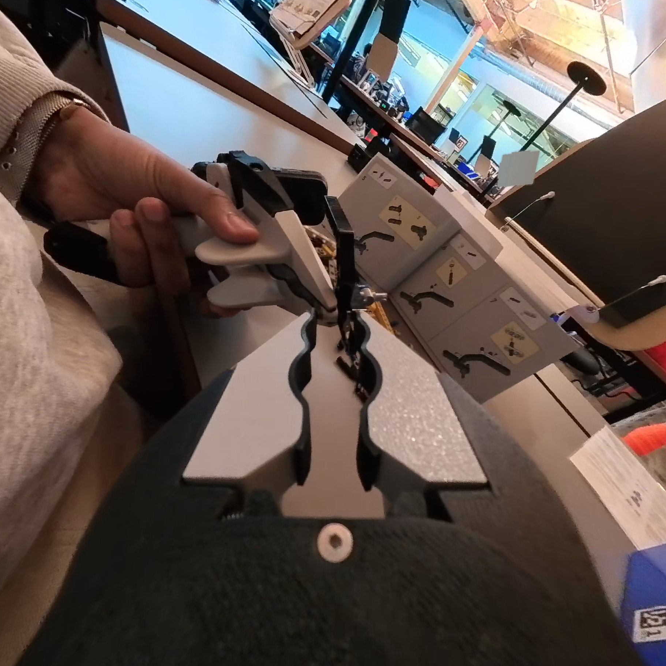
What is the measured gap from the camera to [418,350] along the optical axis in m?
0.368

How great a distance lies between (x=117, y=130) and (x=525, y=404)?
0.534 m

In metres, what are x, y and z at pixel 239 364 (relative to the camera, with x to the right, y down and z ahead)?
(-0.030, 0.010, 0.097)

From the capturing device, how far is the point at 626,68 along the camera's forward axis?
3515 millimetres

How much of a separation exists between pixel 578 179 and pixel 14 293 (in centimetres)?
69.0

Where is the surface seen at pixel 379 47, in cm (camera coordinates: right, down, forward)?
(36.8, -223.2, 235.4)

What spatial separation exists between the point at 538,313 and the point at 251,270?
295 millimetres

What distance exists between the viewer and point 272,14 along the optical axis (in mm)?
1123

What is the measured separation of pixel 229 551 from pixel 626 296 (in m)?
0.552

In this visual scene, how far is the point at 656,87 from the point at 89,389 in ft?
18.004

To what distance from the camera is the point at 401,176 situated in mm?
396

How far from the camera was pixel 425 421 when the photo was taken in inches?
3.00

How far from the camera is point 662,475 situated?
2702mm

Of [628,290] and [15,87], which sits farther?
[628,290]

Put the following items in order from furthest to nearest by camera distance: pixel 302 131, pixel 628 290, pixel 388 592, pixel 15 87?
pixel 302 131
pixel 628 290
pixel 15 87
pixel 388 592

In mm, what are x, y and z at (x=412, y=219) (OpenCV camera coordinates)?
(101, -142, 373)

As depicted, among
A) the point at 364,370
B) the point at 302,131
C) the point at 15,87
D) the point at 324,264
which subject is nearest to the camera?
the point at 364,370

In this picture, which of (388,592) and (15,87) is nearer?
(388,592)

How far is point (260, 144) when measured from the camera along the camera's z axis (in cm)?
54.8

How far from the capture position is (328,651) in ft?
0.126

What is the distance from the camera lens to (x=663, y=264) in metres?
0.399

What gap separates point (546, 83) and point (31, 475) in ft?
23.499

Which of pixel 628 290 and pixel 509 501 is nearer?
pixel 509 501
